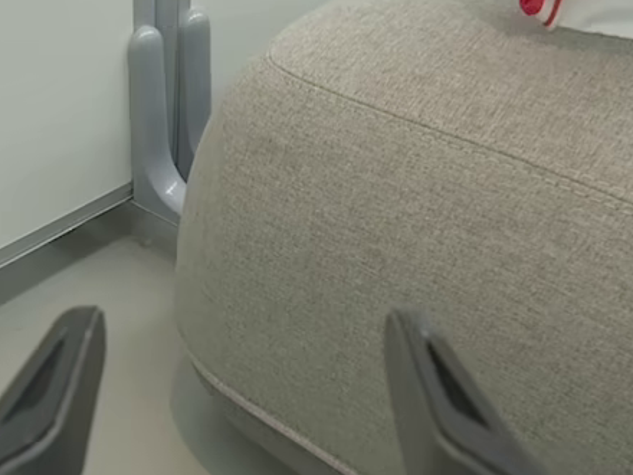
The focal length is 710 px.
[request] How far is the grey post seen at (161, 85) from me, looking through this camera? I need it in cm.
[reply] Relative to the camera, the grey post seen at (161, 85) sits at a depth of 67.7 centimetres.
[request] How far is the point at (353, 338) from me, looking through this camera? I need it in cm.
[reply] Relative to the camera, the point at (353, 338) sits at a depth of 37.3 centimetres.
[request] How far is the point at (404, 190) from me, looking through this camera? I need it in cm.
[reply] Relative to the camera, the point at (404, 190) sits at a depth of 34.4 centimetres.
